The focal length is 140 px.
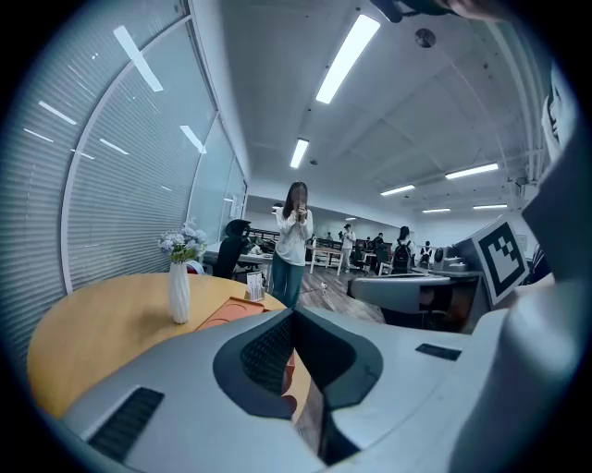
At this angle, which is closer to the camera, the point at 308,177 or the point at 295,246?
the point at 295,246

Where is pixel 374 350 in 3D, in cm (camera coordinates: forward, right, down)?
(4.5, 3.3, 4.8)

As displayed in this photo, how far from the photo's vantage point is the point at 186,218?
119.1 cm

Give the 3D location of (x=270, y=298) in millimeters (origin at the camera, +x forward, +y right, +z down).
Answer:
(699, -137, 331)

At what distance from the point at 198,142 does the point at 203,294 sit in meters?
1.403

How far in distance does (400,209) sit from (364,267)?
9.772 feet

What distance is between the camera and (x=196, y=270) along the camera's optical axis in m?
0.939

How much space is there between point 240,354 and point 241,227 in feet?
3.924

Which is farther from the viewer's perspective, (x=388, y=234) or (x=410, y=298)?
(x=388, y=234)

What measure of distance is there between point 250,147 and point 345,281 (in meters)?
4.398

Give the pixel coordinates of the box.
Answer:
[238,315]

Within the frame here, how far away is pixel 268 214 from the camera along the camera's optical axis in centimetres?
484.4

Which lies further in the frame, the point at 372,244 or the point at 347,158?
the point at 372,244

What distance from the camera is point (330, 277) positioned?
3.872m

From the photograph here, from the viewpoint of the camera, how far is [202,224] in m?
1.574

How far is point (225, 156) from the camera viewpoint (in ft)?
6.085

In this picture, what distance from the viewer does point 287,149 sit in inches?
137.13

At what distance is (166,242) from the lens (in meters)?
0.305
